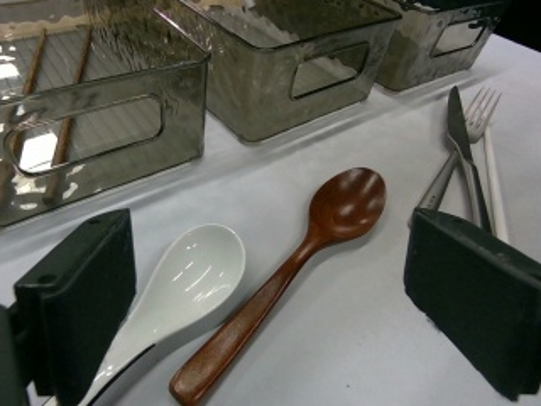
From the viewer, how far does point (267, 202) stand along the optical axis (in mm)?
245

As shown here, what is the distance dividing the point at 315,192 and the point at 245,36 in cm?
25.4

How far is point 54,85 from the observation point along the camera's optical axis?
0.299 metres

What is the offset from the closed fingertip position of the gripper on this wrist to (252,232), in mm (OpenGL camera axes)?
(-12, -12, -111)

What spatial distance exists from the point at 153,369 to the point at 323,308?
91 millimetres

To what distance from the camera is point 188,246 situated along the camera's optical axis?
0.192 metres

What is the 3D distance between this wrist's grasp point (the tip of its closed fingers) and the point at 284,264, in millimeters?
92

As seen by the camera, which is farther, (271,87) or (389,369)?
(271,87)

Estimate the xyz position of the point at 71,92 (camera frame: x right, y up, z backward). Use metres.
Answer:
(-0.097, 0.054, -0.170)

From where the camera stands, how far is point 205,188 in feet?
0.800

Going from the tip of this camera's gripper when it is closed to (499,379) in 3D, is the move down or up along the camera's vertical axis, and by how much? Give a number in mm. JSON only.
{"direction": "down", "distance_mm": 27}

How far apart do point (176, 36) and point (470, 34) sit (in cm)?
30.6

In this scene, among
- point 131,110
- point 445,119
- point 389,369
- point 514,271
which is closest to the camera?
point 514,271

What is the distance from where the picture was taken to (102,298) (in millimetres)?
75

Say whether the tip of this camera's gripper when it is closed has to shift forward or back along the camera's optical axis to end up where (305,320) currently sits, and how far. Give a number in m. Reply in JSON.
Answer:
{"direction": "forward", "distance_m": 0.077}

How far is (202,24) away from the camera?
0.259m

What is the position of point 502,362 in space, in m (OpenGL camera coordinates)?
(0.043, -0.030, -0.072)

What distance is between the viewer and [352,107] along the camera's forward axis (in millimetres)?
345

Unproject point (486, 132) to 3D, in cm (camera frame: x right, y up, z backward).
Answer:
(19.4, 6.4, -34.7)

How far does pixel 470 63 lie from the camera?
0.431m

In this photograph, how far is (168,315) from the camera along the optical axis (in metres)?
0.167

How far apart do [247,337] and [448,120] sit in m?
0.271

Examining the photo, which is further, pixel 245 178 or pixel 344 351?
pixel 245 178

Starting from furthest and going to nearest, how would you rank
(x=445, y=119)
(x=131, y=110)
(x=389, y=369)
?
(x=445, y=119)
(x=131, y=110)
(x=389, y=369)

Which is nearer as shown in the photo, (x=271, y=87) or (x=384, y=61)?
(x=271, y=87)

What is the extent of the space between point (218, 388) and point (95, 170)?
139 mm

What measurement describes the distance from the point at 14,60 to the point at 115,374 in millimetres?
319
